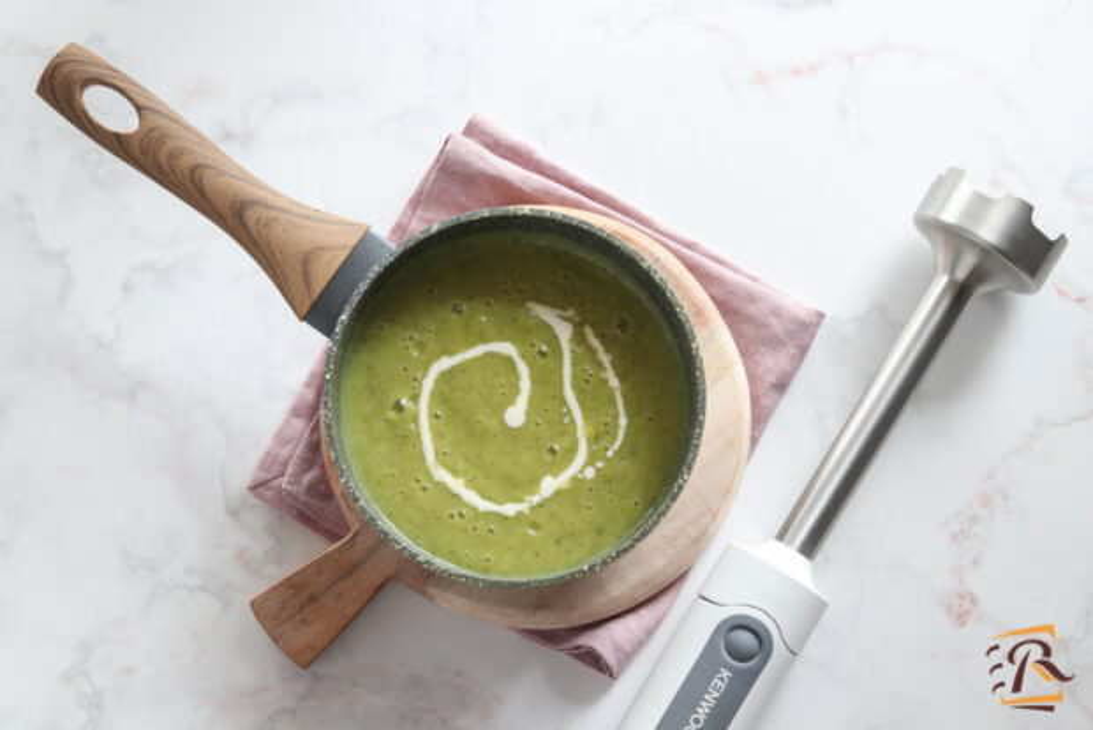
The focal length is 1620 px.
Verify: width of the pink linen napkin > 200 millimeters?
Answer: yes
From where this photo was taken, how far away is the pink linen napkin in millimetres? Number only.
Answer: 786
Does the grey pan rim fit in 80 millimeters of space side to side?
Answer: no
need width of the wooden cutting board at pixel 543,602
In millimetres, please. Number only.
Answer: 196
